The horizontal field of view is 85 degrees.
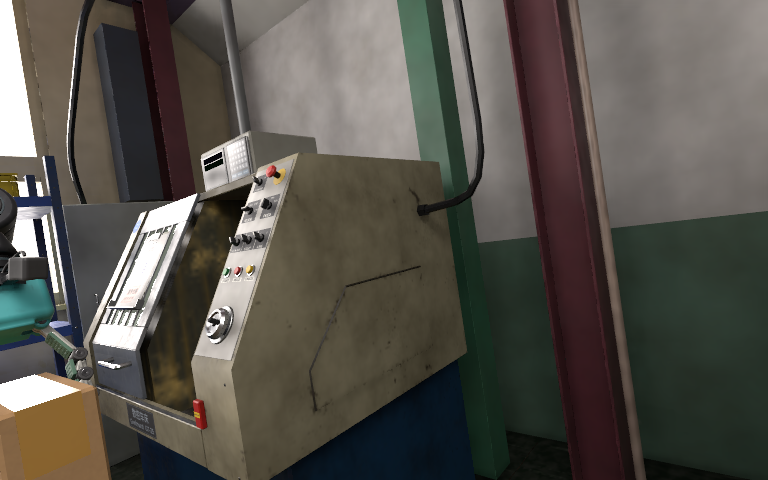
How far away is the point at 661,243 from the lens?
6.029 ft

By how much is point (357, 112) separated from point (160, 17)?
1.824m

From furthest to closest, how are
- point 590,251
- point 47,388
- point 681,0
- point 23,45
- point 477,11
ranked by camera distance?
point 23,45
point 477,11
point 681,0
point 590,251
point 47,388

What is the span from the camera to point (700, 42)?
1.682 metres

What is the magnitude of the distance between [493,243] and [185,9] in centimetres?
314.5

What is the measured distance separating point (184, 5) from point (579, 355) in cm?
377.3

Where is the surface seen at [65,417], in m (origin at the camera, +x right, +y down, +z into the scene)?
(-0.288, 0.160, 0.377)

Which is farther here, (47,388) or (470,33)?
(470,33)

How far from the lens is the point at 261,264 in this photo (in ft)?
3.537

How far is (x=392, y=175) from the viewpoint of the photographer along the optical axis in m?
1.516

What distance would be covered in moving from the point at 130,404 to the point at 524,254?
1.883 m

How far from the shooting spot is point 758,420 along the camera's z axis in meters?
1.691

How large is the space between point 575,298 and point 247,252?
132.1cm

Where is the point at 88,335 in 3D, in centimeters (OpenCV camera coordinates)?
(-123.6, 39.9, 174.4)

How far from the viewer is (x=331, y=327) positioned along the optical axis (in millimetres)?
1216

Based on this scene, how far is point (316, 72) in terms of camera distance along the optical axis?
3110mm

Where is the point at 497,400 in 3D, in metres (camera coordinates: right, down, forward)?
(0.561, 0.794, 2.062)

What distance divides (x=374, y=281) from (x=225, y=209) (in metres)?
0.772

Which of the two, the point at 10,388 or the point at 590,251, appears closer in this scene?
the point at 10,388

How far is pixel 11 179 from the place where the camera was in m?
2.009

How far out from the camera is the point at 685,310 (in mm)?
1808

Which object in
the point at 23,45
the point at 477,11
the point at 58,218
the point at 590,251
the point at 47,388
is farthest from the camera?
the point at 23,45

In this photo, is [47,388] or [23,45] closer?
[47,388]
